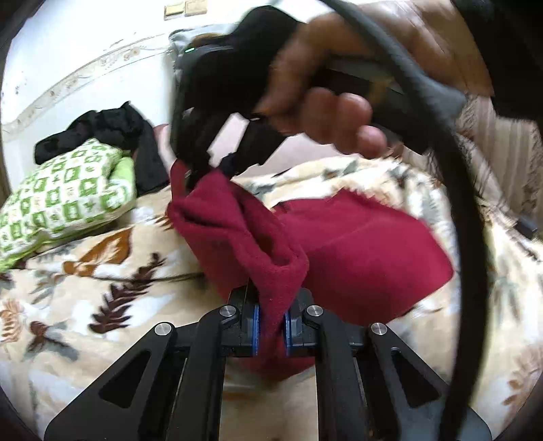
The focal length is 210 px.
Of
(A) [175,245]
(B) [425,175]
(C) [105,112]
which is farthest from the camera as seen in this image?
(B) [425,175]

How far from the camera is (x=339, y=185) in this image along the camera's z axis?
43.7cm

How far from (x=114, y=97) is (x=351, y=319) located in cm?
93.3

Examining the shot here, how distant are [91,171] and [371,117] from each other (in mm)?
457

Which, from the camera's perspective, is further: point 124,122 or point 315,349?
point 124,122

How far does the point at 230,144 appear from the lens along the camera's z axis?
49.1cm

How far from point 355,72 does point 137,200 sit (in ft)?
1.653

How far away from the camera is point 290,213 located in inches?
14.20

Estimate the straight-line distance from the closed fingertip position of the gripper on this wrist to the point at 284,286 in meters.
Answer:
0.045

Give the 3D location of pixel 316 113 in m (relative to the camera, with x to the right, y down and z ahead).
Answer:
(0.025, -0.056, 0.096)

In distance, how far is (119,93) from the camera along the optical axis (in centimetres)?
52.7

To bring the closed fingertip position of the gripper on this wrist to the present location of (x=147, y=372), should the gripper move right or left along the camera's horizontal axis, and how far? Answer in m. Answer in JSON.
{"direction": "left", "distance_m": 0.038}

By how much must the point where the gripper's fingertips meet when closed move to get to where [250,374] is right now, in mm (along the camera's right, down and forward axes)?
(-14, 87, 6)

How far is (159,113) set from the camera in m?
0.611

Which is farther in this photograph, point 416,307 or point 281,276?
point 416,307

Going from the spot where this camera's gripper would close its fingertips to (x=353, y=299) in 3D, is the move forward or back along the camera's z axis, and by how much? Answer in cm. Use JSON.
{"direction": "forward", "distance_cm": 4.0}

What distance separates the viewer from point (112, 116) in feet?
1.295

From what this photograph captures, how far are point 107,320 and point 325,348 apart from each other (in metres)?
0.256

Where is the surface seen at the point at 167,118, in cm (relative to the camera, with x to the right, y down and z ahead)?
(-36.4, -37.2, 62.8)

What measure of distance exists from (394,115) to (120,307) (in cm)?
31.3

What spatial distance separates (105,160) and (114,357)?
0.394 metres

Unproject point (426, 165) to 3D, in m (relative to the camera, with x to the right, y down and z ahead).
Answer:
(0.508, -0.184, 0.521)

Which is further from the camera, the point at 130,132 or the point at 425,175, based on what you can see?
the point at 425,175

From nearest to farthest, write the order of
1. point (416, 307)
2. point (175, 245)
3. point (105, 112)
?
point (416, 307) → point (175, 245) → point (105, 112)

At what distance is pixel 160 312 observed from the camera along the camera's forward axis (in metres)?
0.203

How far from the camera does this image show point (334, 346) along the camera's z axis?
6.1 centimetres

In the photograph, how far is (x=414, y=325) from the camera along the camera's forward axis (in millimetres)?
162
